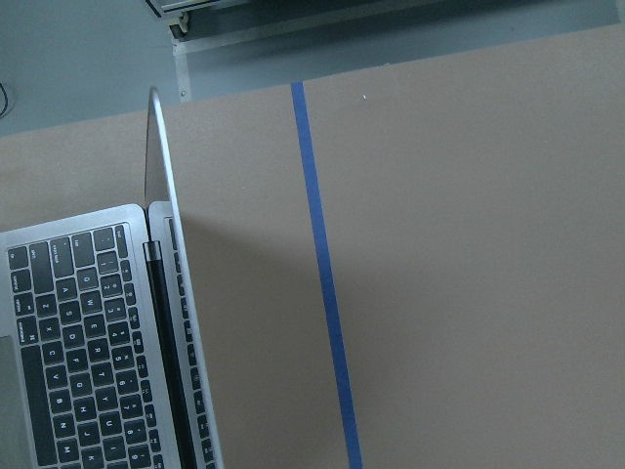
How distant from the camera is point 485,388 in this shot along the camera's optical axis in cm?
34.5

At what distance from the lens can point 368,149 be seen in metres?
0.368

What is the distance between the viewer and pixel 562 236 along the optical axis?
34.9 centimetres

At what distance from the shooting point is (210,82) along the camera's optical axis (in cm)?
129.4

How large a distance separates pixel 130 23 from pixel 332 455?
4.513ft

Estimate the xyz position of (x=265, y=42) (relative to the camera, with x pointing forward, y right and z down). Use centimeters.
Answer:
(129.3, -13.5, -55.3)

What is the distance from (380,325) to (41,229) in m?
0.291

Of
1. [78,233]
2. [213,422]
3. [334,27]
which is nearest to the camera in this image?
[213,422]

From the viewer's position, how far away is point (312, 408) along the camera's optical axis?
1.158ft

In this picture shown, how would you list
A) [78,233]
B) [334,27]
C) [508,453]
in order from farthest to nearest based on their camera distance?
1. [334,27]
2. [78,233]
3. [508,453]

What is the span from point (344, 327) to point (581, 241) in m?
0.194

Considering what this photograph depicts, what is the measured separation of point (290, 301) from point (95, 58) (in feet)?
4.221

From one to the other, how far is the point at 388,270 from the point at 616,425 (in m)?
0.203

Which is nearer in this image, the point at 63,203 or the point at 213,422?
the point at 213,422

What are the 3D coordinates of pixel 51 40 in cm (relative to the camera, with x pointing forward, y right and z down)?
(135.0, -78.2, -58.6)

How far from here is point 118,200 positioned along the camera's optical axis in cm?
38.2

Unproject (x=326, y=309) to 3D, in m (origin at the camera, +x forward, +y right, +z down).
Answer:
(0.359, 0.011, 0.058)

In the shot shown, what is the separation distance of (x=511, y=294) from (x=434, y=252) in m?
0.066

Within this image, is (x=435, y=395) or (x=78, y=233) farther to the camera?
(x=78, y=233)

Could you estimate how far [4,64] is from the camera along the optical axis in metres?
1.363

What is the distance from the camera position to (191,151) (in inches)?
14.97

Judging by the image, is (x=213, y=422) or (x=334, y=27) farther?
(x=334, y=27)

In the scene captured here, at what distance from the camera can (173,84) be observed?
130.1 cm
